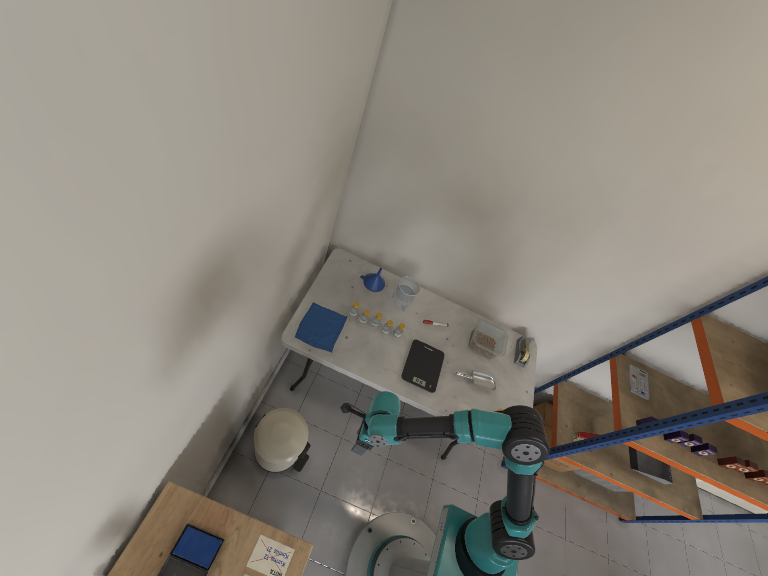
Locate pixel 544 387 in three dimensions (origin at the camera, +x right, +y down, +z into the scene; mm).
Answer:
(999, 619, 2221)

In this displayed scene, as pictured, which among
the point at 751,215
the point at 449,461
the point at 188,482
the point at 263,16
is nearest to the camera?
the point at 263,16

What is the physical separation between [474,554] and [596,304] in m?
1.148

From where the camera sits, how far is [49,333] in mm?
390

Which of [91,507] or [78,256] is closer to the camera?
[78,256]

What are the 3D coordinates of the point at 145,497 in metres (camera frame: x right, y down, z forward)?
(-0.628, 0.552, 0.941)

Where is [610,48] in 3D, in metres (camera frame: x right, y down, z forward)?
(0.608, -0.643, 0.959)

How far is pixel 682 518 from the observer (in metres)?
2.010

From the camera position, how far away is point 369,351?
5.350 feet

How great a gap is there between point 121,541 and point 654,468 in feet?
8.051

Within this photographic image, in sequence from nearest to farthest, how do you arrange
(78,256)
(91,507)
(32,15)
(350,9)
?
(32,15) < (78,256) < (91,507) < (350,9)

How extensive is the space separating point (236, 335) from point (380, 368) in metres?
0.720

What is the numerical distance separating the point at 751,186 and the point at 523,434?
1.057 m

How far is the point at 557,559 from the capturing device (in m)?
2.086

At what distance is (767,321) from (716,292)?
0.252 metres

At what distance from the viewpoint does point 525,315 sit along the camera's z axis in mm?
1850

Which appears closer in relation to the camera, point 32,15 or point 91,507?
point 32,15

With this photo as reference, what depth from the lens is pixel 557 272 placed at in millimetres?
1576

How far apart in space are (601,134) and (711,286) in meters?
0.801

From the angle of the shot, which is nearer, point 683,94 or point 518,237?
point 683,94

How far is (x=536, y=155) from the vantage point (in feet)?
4.036

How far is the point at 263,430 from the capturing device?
1.659 metres

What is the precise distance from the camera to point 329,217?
161.0 cm
